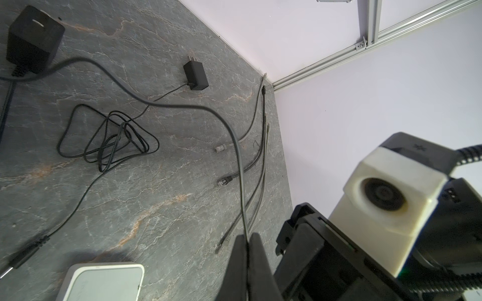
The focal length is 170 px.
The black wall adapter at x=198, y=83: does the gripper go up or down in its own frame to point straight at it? up
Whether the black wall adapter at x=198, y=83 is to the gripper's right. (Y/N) N
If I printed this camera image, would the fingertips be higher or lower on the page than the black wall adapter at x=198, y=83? lower
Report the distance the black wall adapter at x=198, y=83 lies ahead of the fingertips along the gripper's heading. 30.7 centimetres
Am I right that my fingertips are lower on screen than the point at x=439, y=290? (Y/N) N
